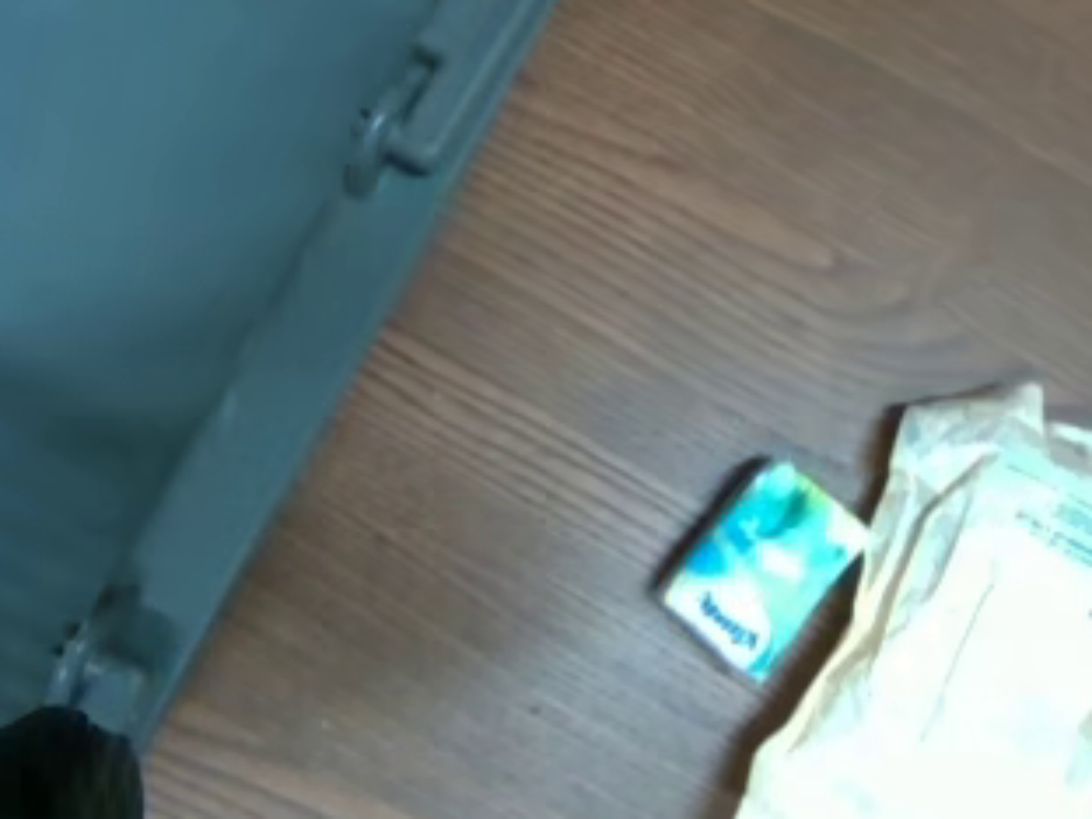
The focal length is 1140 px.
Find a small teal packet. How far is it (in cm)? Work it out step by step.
Location: (771, 554)
Opposite edges: (706, 642), (822, 488)
Apparent span = √((822 - 706)² + (642 - 488)²) = 193 px
Actual span ≈ 7.4 cm
Distance = focal length · actual span / apparent span = 1140 · 7.4 / 193 = 43.7 cm
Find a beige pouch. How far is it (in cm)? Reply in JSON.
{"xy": [943, 775], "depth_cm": 43.6}
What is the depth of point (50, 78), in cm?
42.3
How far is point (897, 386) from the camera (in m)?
0.487
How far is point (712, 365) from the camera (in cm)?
47.7
